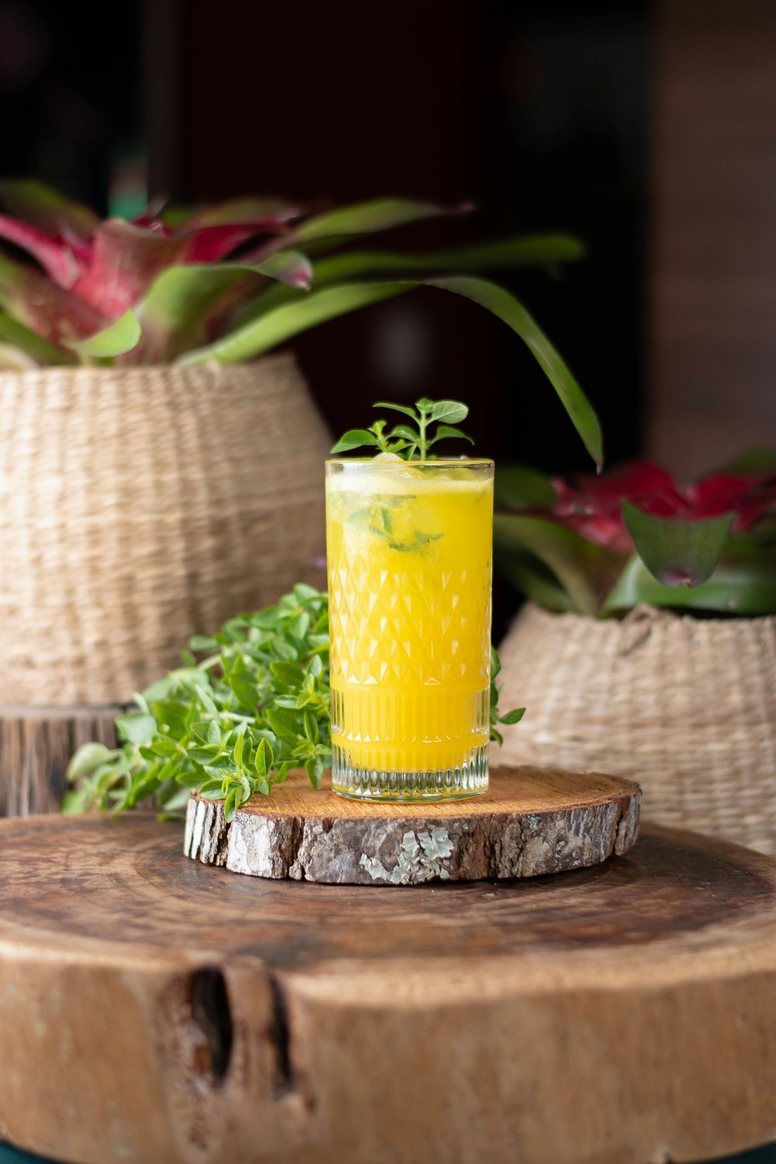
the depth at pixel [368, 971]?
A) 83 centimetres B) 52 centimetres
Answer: A)
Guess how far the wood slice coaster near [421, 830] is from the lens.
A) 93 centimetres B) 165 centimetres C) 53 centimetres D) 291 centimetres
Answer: A)
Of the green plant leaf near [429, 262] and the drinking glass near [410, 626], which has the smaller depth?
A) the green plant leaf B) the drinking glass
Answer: B)
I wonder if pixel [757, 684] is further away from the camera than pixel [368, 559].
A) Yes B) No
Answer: A)
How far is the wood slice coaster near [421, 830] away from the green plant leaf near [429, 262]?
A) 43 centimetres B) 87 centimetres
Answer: A)
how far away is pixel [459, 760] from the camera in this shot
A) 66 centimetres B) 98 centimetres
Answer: B)
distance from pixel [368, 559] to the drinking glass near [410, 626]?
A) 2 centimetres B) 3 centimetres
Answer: B)
